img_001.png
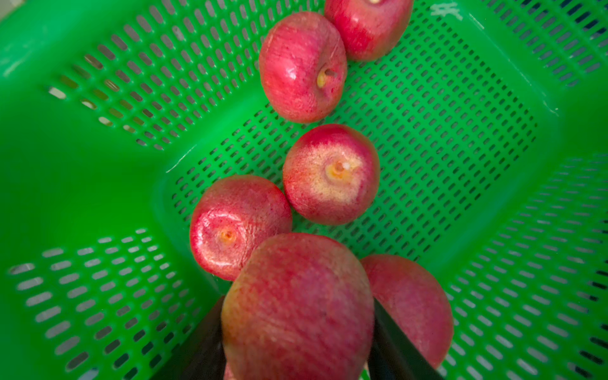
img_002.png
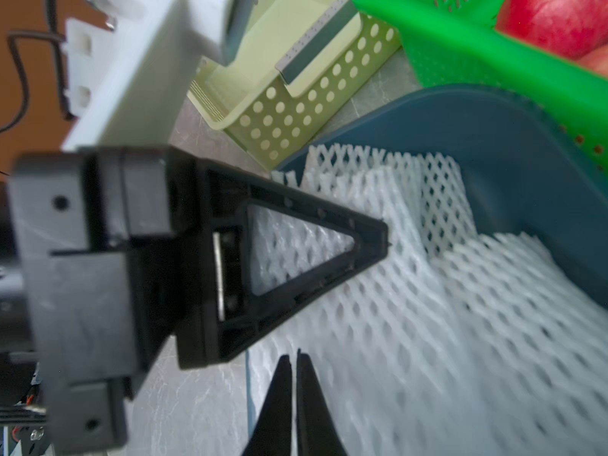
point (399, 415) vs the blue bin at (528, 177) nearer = point (399, 415)
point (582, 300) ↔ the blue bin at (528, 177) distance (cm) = 5.4
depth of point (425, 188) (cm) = 15.9
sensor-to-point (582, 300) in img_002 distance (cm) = 10.7
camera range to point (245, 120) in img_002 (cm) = 20.3
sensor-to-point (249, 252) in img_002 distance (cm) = 10.5
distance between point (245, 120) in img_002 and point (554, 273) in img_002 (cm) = 20.4
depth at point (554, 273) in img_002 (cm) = 11.6
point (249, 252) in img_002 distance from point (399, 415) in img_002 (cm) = 7.7
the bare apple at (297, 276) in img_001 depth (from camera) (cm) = 6.7
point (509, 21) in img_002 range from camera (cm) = 15.7
